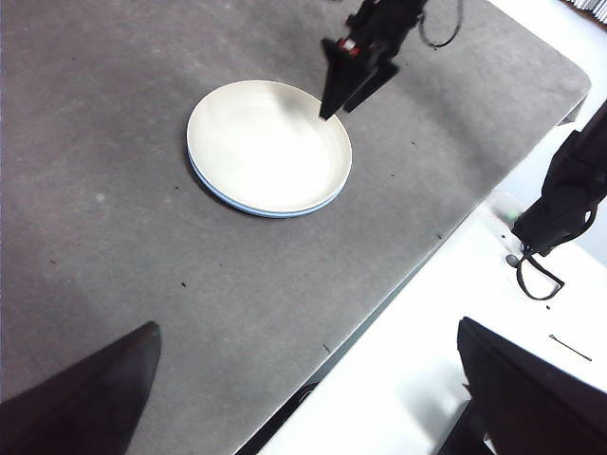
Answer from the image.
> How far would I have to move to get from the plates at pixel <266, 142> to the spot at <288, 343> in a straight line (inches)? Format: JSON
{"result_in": 10.3}
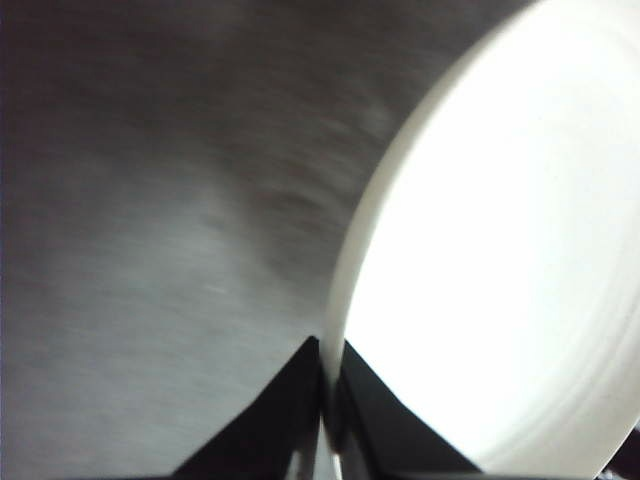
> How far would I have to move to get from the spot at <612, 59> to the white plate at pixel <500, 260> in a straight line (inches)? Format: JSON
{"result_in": 2.7}
